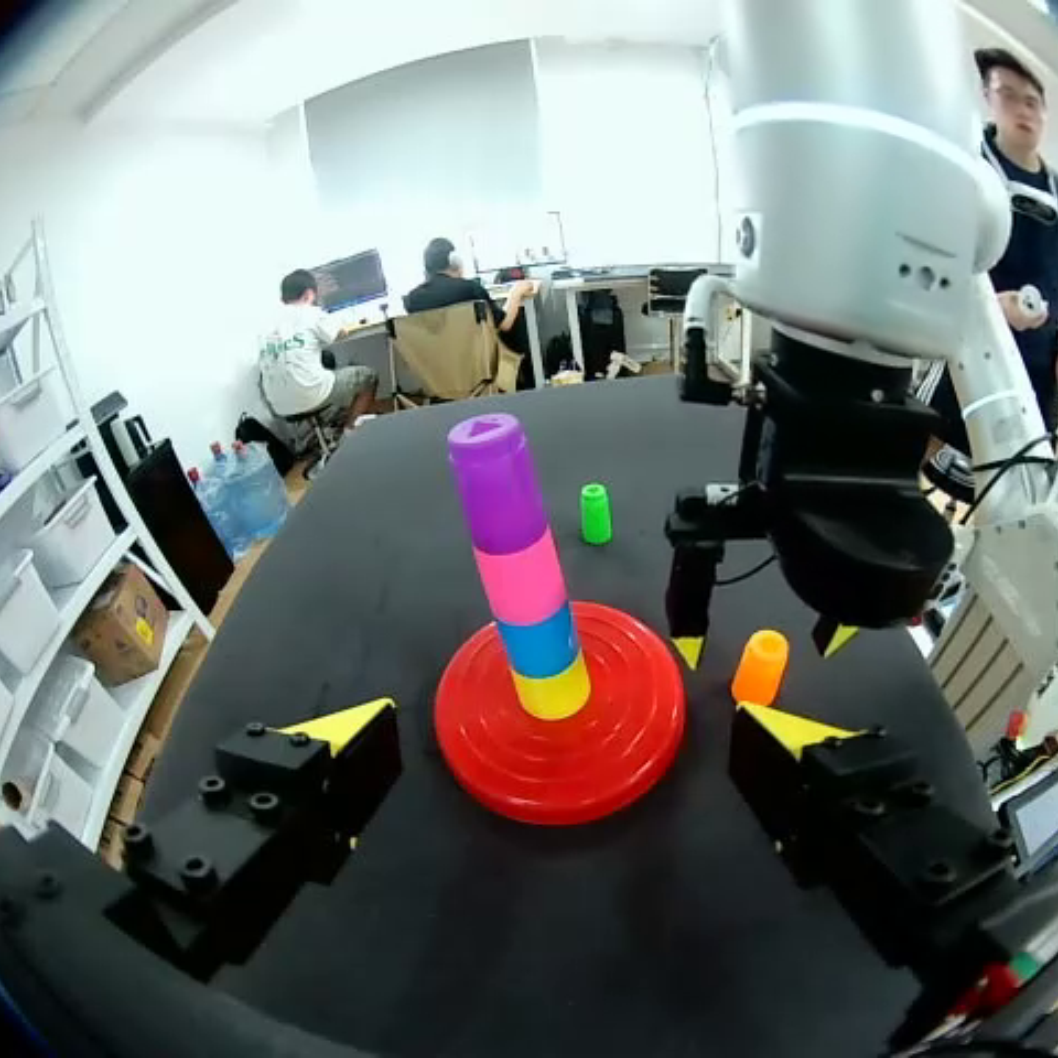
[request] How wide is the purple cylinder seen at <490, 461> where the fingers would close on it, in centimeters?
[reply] 3.1cm
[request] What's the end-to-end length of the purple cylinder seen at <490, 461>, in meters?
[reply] 0.060m
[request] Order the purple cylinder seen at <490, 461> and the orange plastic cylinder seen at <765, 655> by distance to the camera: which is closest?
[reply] The purple cylinder
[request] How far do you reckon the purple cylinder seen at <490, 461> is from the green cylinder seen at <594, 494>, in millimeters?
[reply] 247mm
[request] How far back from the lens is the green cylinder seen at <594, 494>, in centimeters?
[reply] 42.3cm
